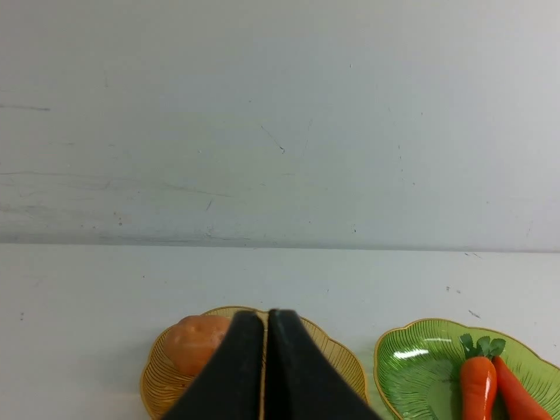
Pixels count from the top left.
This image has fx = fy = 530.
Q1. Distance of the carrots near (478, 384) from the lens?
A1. about 0.623 metres

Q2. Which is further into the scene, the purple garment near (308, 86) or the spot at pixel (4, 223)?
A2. not in the image

